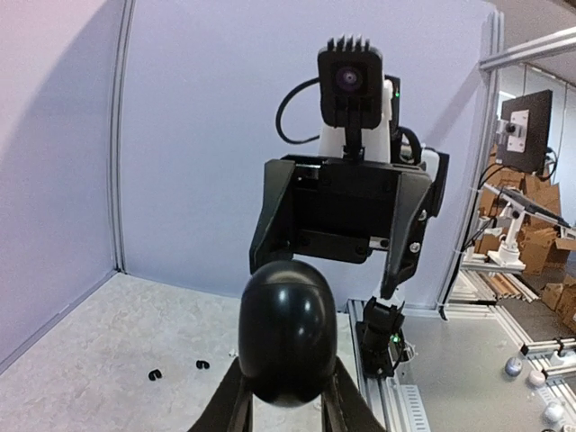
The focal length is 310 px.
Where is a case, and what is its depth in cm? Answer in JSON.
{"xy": [288, 332], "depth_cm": 6.5}
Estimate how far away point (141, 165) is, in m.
0.817
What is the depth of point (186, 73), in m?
0.736
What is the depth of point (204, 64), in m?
0.726
